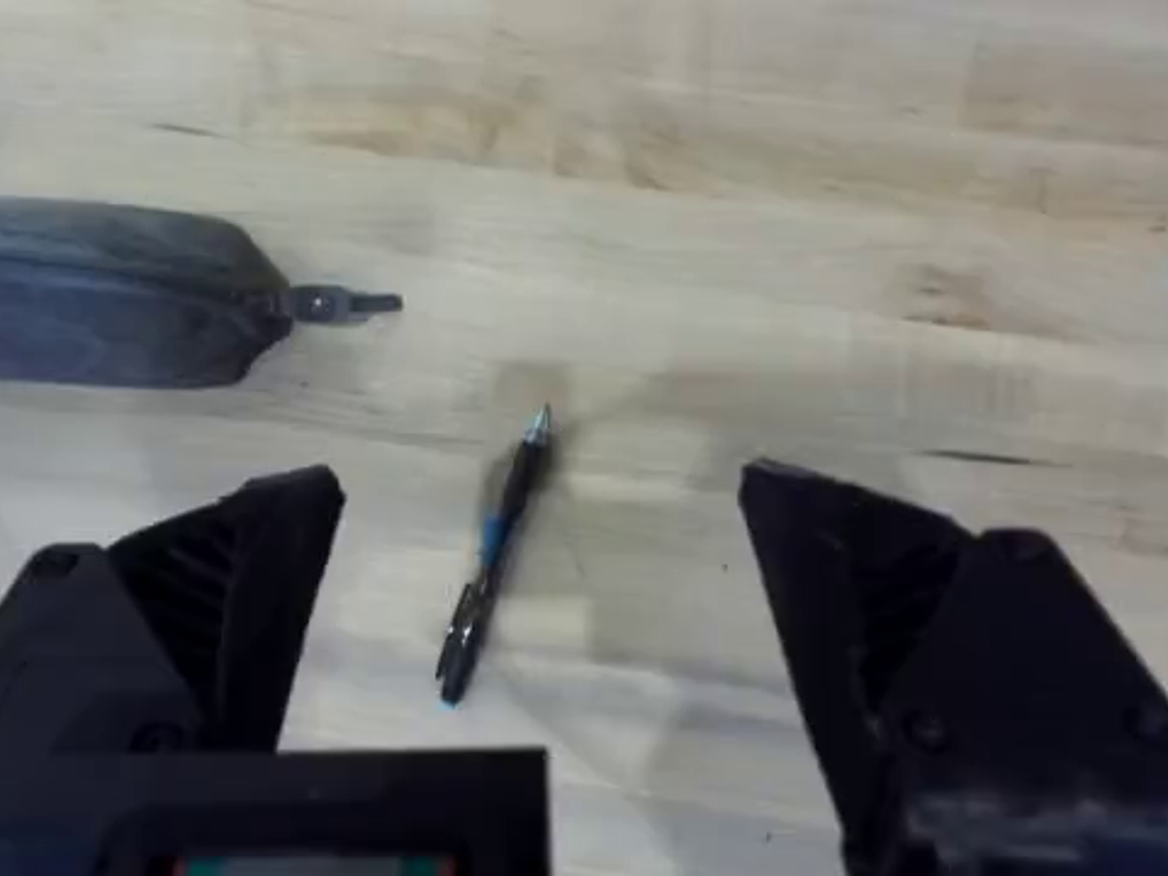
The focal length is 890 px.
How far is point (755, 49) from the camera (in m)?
0.412
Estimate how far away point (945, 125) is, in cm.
40.6
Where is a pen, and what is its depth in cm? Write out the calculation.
Position in the image: (531, 461)
Endpoints: (441, 696), (548, 406)
Apparent size = √((548 - 441)² + (696 - 406)²) = 309 px
Actual size ≈ 14.3 cm
Distance from the camera = focal length × actual size / apparent size = 890 × 14.3 / 309 = 41.2 cm
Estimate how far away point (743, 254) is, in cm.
41.1
